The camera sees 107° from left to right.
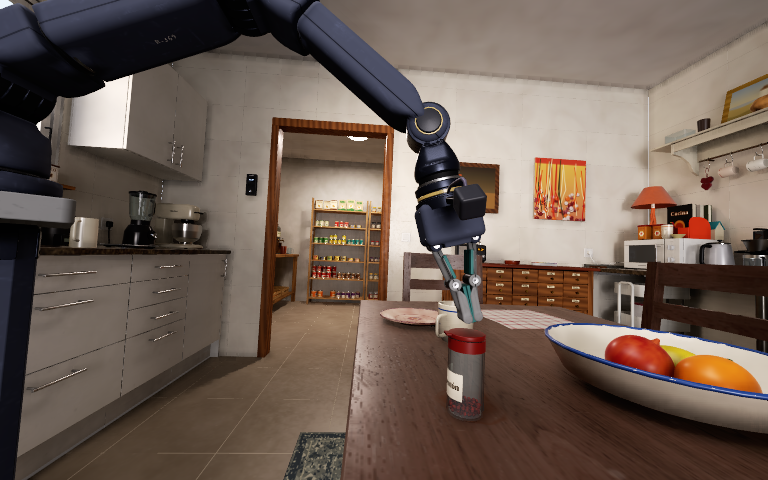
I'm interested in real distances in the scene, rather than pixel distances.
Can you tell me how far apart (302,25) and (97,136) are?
2147mm

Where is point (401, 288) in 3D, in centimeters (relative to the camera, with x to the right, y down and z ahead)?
(15.8, 43.8, 259.3)

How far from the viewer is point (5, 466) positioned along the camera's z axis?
416 millimetres

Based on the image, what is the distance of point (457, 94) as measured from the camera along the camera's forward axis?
2.709 meters

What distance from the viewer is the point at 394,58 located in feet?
8.361

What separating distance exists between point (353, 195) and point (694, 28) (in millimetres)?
4466

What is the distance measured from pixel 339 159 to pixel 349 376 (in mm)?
4152

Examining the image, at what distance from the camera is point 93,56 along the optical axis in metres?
0.353

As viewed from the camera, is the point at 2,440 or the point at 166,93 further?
the point at 166,93

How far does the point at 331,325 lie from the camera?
365.5 centimetres

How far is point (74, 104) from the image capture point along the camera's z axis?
171.4 cm

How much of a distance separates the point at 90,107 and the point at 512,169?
10.278 ft

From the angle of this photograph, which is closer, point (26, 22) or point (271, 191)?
point (26, 22)

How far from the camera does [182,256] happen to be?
1.907m

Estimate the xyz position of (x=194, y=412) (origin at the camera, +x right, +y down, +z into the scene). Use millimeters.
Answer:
(-1068, 973, 1619)

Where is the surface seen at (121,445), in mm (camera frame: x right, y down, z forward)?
(-1216, 952, 1331)

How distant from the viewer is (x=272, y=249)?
2.560m

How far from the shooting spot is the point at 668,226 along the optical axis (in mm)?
2238

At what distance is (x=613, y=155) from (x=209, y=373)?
4004 millimetres

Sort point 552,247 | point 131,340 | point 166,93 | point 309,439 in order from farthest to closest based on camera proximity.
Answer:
point 552,247, point 166,93, point 131,340, point 309,439

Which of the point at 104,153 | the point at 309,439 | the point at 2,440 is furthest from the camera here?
the point at 104,153

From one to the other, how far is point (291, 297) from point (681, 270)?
16.815 ft

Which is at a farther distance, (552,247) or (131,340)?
(552,247)
